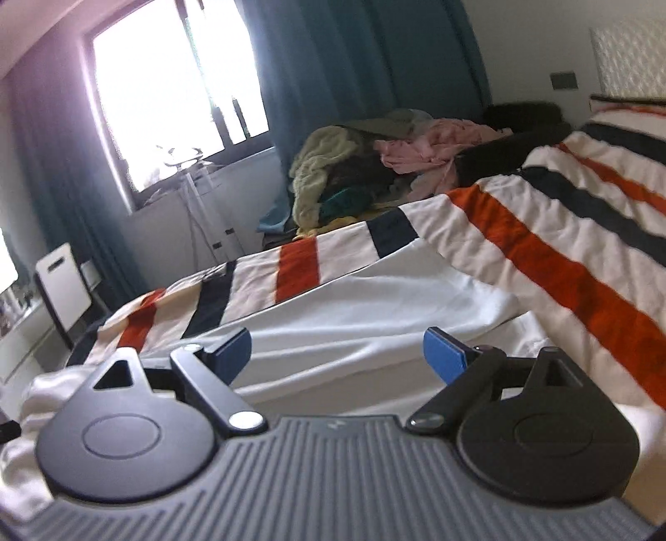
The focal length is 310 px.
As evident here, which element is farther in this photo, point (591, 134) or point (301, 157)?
point (301, 157)

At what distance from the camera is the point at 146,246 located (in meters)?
1.738

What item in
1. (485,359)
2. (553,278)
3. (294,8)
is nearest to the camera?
(485,359)

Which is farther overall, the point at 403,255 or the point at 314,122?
the point at 314,122

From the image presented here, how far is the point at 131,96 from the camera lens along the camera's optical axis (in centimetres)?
150.7

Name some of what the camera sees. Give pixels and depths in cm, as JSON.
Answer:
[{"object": "blanket", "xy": [562, 258], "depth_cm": 39.0}, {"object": "garment", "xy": [375, 300], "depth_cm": 47.3}]

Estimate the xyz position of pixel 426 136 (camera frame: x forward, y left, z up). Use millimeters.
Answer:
(1311, -401, 563)

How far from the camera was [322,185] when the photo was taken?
1.339 metres

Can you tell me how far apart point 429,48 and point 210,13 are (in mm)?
1401

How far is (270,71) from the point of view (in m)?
1.419

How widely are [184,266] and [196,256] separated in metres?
0.112

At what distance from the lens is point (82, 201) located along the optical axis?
1.454 metres

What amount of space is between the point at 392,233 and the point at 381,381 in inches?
14.20

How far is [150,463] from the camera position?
0.126 feet

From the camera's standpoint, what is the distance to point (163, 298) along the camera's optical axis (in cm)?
65.5

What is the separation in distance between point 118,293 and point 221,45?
172.5 centimetres

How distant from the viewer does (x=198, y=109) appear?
1651 mm

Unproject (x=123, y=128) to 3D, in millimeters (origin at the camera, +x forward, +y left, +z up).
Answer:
(1573, 1444, 877)
